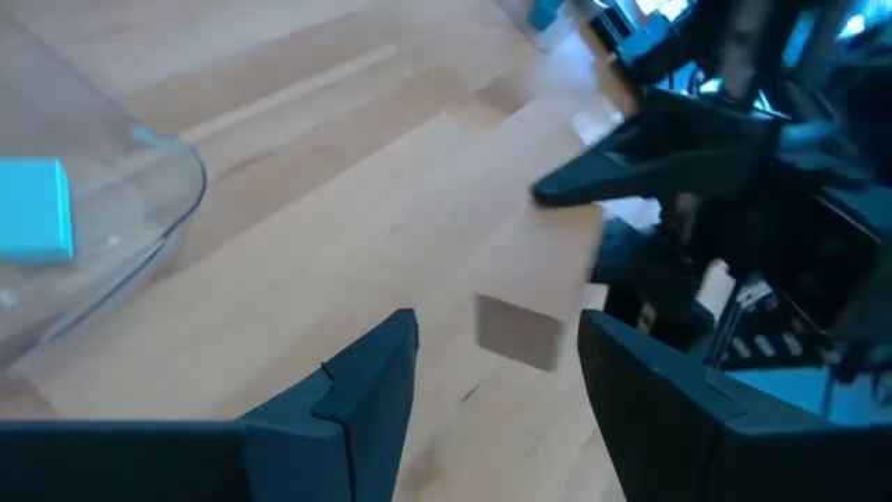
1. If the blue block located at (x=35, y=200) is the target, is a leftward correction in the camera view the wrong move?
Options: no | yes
no
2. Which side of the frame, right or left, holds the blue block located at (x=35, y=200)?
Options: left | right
left
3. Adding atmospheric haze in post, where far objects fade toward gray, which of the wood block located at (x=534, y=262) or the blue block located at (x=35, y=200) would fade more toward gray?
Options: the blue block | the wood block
the blue block
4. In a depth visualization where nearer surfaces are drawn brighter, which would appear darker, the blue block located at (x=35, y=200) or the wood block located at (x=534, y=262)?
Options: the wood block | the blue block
the blue block
